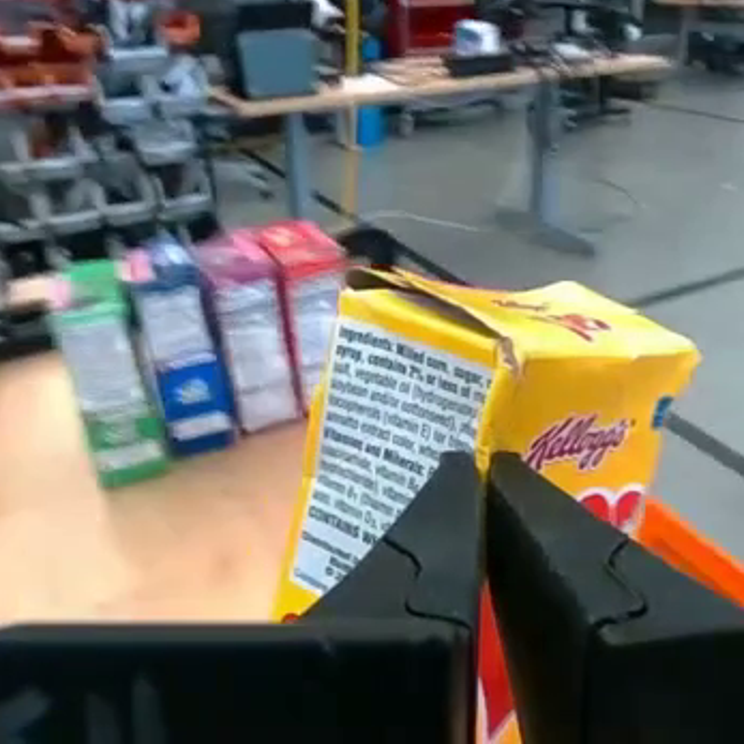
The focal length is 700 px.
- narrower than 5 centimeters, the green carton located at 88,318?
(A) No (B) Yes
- B
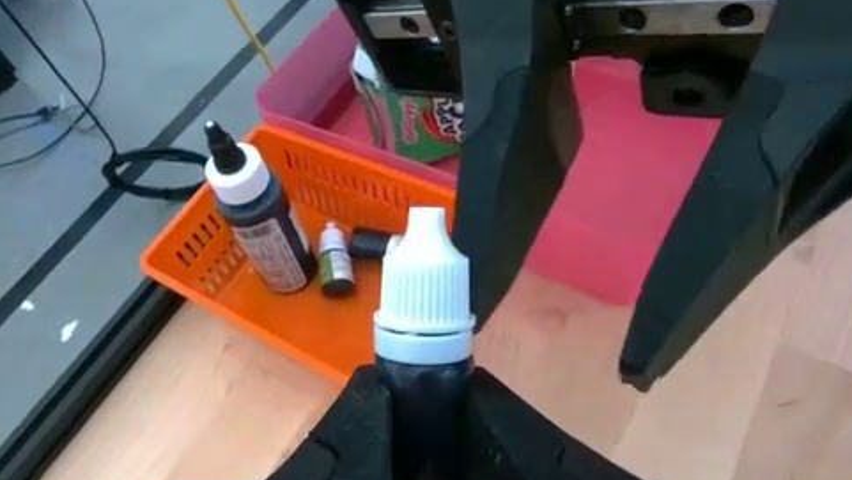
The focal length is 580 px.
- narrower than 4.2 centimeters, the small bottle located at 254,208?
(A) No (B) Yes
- B
